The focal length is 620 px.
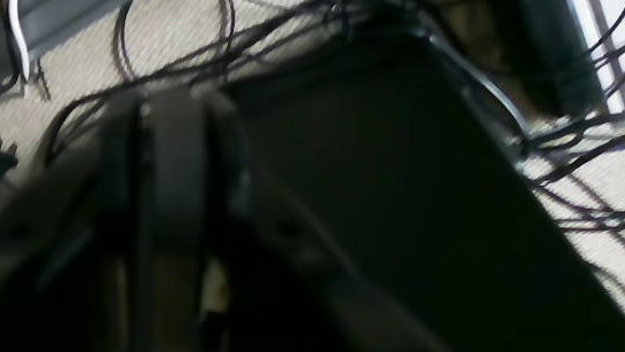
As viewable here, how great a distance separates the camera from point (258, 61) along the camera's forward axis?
58.4 centimetres

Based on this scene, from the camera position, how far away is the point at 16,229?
0.080 meters

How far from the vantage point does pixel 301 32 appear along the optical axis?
0.574 meters

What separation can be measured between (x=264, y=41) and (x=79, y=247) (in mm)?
513

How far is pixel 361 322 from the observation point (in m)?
0.073

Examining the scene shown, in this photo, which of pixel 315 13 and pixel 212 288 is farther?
pixel 315 13

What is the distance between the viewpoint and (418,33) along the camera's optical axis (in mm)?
579

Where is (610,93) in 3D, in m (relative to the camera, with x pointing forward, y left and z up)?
(0.573, -0.233, 0.067)

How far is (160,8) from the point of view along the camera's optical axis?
0.550 metres

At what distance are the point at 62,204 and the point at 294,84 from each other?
0.463 m

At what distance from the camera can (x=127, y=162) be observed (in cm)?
9.4

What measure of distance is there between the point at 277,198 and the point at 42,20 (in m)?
0.501

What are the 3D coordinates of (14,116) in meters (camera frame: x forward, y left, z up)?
(0.599, 0.309, 0.063)

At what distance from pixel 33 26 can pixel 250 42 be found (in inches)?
7.76

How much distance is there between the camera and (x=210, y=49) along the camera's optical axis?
57.7 cm

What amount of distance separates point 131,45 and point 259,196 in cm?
51.8

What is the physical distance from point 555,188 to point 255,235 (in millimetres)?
645

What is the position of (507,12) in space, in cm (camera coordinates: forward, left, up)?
(53.8, -14.7, 12.9)

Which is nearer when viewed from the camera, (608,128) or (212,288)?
(212,288)

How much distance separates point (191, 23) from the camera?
56.1 centimetres
